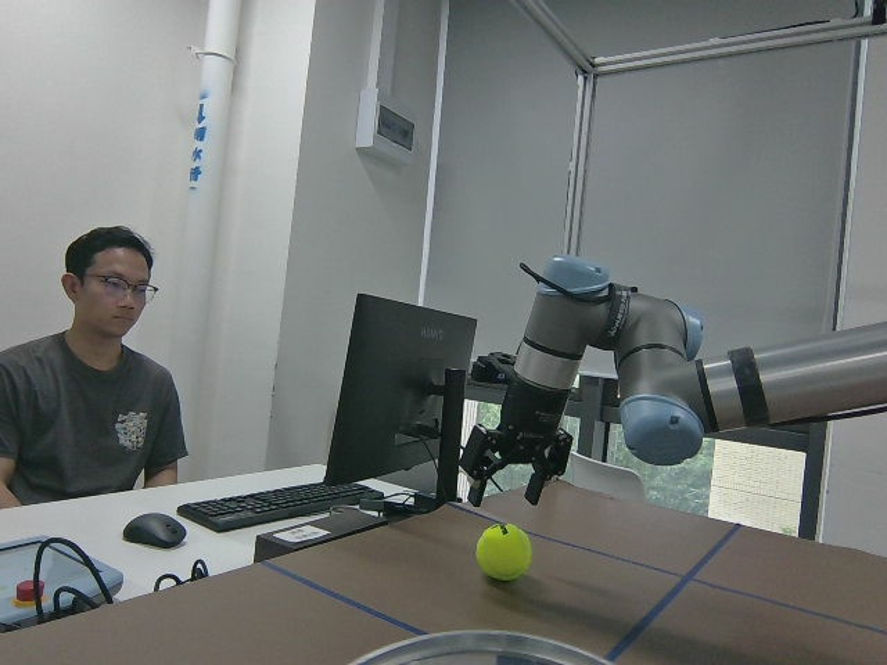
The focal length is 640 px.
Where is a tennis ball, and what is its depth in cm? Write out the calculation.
Pixel: (502, 550)
Endpoints: (504, 524), (504, 581)
Apparent size = 581 - 524 = 57 px
Real size ≈ 6.5 cm
Depth = focal length · real size / apparent size = 640 · 6.5 / 57 = 73.0 cm
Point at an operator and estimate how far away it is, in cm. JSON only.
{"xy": [99, 374], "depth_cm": 154.9}
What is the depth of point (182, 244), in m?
2.430
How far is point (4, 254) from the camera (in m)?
2.112
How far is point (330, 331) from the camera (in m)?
2.561
